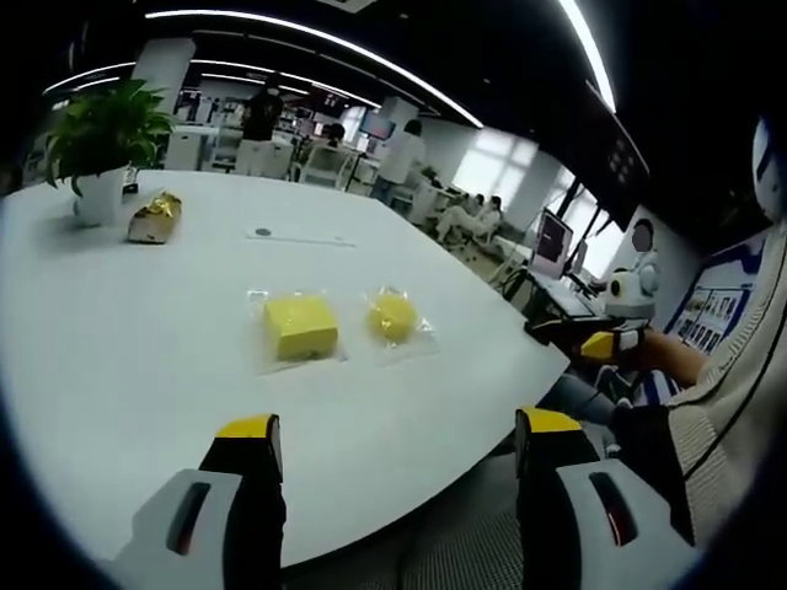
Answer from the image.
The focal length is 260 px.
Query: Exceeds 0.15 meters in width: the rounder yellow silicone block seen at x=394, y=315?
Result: nope
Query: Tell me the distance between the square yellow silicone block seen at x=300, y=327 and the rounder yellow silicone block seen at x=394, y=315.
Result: 0.163 meters
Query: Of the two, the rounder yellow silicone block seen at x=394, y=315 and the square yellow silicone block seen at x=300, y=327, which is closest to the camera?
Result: the square yellow silicone block
